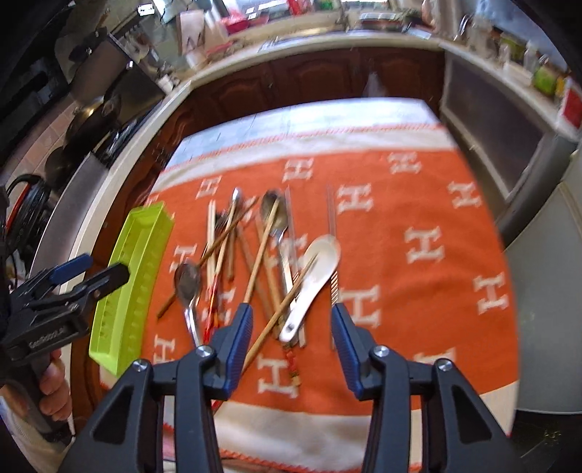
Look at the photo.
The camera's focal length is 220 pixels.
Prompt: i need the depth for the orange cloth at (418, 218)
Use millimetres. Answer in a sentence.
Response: The orange cloth at (418, 218) appears at a camera distance of 253 mm.

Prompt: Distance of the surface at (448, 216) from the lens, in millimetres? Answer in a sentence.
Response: Looking through the camera, the surface at (448, 216) is about 241 mm away.

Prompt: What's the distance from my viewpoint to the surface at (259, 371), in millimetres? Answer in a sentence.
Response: Looking through the camera, the surface at (259, 371) is about 219 mm away.

